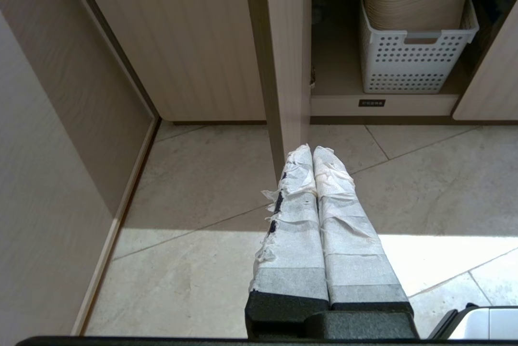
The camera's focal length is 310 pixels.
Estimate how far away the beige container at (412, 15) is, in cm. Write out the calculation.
Real span ~ 22.8 cm
Endpoints: (367, 15), (461, 15)
Span in the image = 461 - 367 = 94 px
Distance from the camera = focal length * real span / span in the image = 310 * 22.8 / 94 = 75.2 cm
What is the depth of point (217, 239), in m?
0.758
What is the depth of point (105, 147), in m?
0.726
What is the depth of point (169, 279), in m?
0.711
